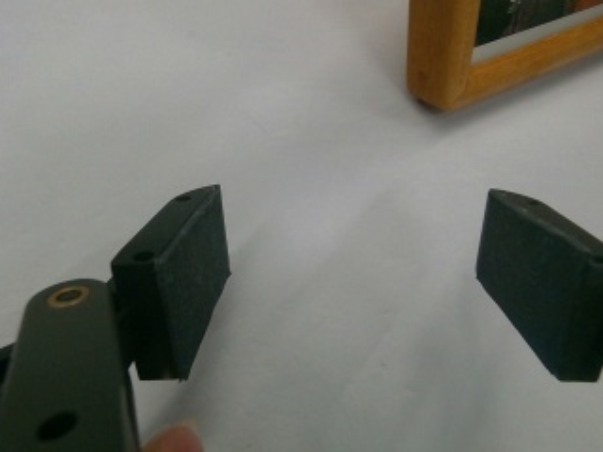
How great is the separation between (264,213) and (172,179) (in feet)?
0.10

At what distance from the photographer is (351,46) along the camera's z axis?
166mm

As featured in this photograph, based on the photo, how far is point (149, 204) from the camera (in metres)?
0.12

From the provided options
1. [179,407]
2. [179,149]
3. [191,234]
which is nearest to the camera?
[191,234]

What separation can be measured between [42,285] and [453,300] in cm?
11.5

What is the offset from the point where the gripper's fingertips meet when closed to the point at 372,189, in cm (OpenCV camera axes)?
(1.2, -0.8, 2.9)

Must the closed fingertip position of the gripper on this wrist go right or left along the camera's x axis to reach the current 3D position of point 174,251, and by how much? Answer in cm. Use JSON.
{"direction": "left", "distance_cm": 3.2}

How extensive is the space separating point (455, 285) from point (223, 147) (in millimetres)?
86

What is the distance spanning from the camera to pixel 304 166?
137 mm

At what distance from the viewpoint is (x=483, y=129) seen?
15.3cm

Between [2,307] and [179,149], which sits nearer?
[2,307]

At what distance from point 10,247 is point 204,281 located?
6.9 cm

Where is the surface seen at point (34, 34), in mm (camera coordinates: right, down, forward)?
(-93, -67, 148)

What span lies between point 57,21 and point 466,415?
0.19m

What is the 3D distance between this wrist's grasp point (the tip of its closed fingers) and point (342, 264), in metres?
0.02

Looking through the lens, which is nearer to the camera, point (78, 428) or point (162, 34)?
point (78, 428)

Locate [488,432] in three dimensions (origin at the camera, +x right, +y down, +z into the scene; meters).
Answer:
(0.050, 0.055, 0.106)

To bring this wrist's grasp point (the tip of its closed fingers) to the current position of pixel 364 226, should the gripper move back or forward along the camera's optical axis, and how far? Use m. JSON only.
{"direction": "forward", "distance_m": 0.022}

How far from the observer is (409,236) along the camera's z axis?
5.10 inches

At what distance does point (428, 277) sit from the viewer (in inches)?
4.88

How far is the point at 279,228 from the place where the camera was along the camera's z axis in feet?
0.41

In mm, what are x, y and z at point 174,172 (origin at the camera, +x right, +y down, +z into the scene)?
(-40, -17, 131)

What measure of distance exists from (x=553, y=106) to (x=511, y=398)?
0.12 metres

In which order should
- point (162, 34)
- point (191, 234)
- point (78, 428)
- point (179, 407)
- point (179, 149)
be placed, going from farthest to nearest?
point (162, 34) → point (179, 149) → point (179, 407) → point (191, 234) → point (78, 428)

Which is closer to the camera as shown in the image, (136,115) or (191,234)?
(191,234)

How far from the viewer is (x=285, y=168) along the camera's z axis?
0.446 ft

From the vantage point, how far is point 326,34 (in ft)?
0.55
